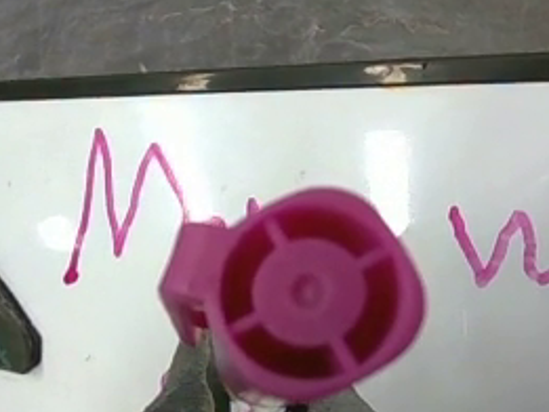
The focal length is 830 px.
Q1. What's the depth to the spot at [535, 38]?
A1. Somewhere near 0.345 m.

Q2. What's the depth to the spot at [205, 97]?
A2. Somewhere near 0.203 m.

Q3. What's the depth to the spot at [19, 305]?
A3. Somewhere near 0.242 m.

Q4. What's the depth to the spot at [135, 238]?
A4. Somewhere near 0.217 m.

Q5. What's the depth to the spot at [165, 215]?
A5. Somewhere near 0.211 m.

Q6. What's the depth to the spot at [335, 331]?
A6. Somewhere near 0.063 m.

